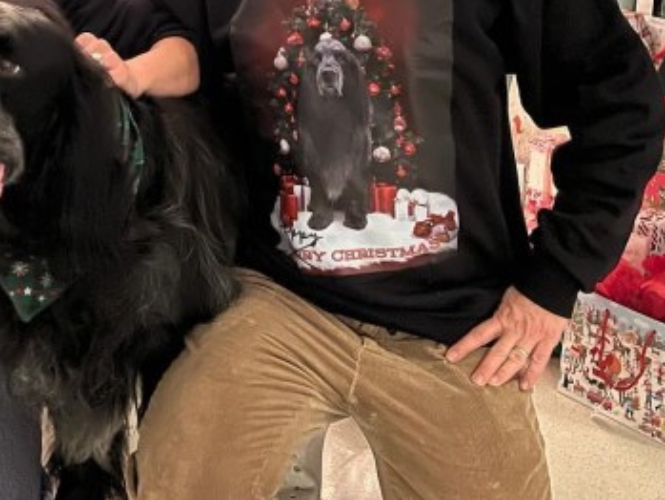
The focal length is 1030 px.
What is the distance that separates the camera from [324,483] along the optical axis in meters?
1.92

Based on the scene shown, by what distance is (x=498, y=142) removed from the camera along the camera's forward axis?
4.79ft

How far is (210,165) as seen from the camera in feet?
4.65

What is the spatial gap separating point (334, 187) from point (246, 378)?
288 mm

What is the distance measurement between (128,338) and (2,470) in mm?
325

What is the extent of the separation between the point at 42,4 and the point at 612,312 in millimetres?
1298

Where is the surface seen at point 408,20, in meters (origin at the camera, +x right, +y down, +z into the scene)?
(0.10, -0.31, 1.37)

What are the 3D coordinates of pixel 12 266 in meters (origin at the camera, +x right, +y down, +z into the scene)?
(-0.40, 0.02, 1.26)

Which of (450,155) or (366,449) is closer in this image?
(450,155)

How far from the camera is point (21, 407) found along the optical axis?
1512 mm

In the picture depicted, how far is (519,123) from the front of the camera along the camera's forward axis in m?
2.59

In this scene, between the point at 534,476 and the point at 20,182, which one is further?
the point at 534,476

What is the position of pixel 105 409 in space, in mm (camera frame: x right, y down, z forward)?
(-317, 221, 1441)

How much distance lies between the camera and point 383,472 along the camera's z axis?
1.48 meters

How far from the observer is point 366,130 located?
1407 millimetres

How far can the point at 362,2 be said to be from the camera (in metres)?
1.37

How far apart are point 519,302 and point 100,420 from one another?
603 millimetres

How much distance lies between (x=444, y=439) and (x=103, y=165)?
1.88 feet

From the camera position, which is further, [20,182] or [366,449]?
[366,449]

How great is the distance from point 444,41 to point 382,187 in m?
0.21

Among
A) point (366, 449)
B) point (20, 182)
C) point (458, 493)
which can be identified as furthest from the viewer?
point (366, 449)

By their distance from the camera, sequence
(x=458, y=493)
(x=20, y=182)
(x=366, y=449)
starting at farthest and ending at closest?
(x=366, y=449) → (x=458, y=493) → (x=20, y=182)

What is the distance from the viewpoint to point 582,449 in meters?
2.04
